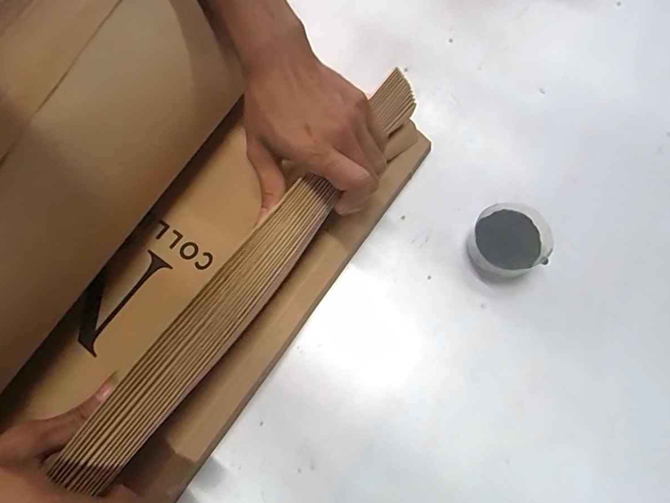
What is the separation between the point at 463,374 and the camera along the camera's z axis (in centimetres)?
34.9

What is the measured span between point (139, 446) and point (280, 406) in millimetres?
110

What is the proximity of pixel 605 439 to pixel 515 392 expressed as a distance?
2.87 inches

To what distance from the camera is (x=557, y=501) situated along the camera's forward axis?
1.025 ft

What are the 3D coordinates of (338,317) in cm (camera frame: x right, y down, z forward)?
(0.3, 5.9, 36.7)

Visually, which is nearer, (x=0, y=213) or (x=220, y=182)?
(x=0, y=213)

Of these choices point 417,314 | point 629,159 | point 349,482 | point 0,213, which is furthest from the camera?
point 629,159

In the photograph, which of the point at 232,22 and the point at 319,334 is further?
the point at 319,334

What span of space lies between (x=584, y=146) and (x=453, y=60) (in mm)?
166

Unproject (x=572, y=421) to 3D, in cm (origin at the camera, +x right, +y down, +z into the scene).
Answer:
(19.1, 13.7, 33.1)

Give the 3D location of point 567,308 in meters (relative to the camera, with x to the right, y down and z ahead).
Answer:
(0.205, 0.051, 0.363)

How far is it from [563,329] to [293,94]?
29.8 cm

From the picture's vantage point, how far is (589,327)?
0.357 m

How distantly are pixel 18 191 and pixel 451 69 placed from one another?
42.1 centimetres

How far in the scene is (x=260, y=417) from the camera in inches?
13.42

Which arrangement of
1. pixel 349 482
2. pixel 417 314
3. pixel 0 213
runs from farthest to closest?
pixel 417 314, pixel 349 482, pixel 0 213

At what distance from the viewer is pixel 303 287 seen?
0.351 meters

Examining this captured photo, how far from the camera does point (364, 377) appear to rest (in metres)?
0.351

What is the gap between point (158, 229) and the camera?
380mm

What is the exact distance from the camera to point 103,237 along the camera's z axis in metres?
0.304

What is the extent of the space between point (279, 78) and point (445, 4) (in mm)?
295

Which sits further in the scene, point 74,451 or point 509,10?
point 509,10

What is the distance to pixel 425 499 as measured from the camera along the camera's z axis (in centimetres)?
31.5
